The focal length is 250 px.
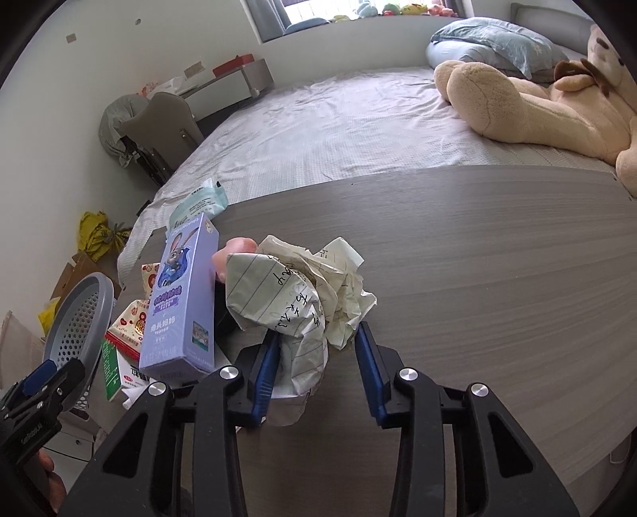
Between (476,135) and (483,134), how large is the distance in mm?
24

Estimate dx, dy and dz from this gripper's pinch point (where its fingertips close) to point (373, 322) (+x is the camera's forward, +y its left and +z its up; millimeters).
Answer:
(24, -34, 0)

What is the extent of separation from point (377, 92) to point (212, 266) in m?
0.951

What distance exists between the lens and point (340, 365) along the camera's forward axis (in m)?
0.142

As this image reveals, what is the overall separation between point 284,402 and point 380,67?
69.33 inches

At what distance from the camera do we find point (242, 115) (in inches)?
41.34

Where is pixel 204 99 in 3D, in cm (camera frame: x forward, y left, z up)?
(105.7, 66.3, 96.9)

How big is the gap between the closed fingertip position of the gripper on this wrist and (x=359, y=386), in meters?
0.042

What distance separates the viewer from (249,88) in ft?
3.387

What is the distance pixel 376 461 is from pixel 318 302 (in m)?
0.098

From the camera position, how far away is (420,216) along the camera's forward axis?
0.196m

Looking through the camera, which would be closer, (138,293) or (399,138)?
(138,293)

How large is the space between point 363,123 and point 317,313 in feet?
2.064

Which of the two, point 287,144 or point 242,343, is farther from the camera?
point 287,144

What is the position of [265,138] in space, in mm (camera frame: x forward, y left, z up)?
(685, 168, 402)

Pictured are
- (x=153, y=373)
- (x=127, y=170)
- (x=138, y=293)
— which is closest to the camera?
(x=153, y=373)

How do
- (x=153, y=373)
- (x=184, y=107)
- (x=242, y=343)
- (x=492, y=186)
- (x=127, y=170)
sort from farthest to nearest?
(x=127, y=170)
(x=184, y=107)
(x=492, y=186)
(x=242, y=343)
(x=153, y=373)

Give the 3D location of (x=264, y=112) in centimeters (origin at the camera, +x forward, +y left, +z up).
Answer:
(94.5, 24.8, 70.6)

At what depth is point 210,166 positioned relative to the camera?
2.273 feet

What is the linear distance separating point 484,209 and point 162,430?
254 millimetres

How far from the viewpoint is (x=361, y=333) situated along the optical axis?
0.105 m

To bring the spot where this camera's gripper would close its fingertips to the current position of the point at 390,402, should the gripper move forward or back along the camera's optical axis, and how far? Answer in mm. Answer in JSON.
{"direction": "back", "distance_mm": 64}

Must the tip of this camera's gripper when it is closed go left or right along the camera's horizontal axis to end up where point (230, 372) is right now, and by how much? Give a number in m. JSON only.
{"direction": "left", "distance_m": 0.031}

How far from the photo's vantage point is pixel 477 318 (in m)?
0.131

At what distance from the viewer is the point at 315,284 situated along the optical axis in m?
0.110

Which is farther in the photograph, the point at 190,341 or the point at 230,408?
the point at 190,341

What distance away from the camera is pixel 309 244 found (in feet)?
0.698
